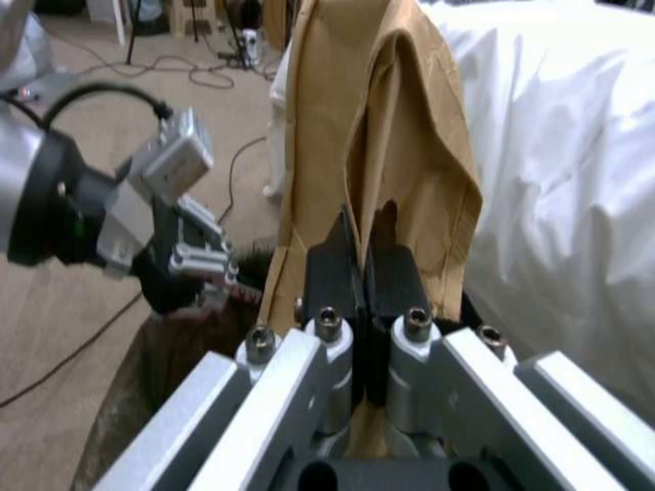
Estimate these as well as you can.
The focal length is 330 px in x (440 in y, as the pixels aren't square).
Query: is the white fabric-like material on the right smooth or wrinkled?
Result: It's wrinkled, with loose folds running down it.
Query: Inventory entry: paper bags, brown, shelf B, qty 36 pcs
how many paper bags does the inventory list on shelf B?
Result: The inventory lists 36 pcs on shelf B.
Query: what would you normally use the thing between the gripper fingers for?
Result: It's a paper bag, normally used for carrying things like groceries or takeout.
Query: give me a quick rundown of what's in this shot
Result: A gripper with black fingertips is at a creased brown paper bag in the middle of the view. Another robot arm is on the left, and shiny white material is draped on the right. Dark cables run across the beige floor behind.
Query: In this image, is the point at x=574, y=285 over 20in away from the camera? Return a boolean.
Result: False
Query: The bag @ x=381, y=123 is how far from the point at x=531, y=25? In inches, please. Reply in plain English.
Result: The segment joining the point at x=531, y=25 and the bag @ x=381, y=123 has a length of 11.2in.
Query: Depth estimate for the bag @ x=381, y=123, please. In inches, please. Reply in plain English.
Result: Along the camera's viewing axis, the bag @ x=381, y=123 is 4.3in out.
